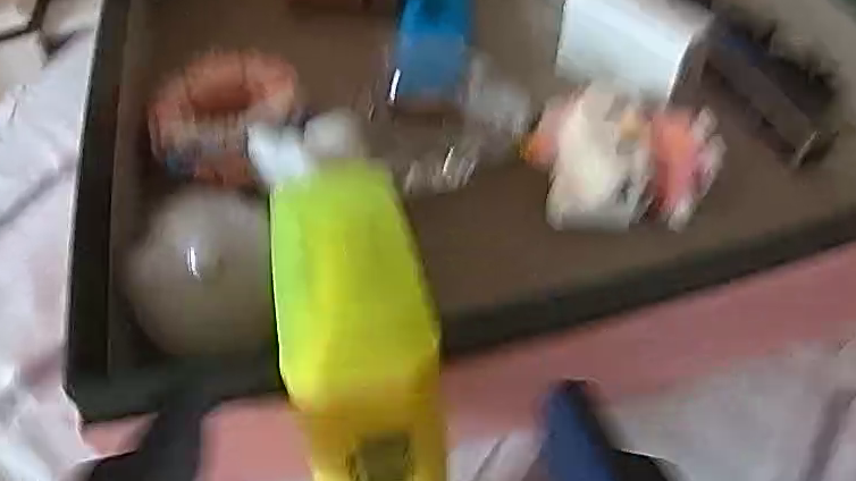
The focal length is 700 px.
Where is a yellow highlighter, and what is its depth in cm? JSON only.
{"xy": [357, 315], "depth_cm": 9.3}
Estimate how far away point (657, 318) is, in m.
0.14
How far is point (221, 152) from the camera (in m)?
0.21
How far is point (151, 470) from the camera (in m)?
0.09
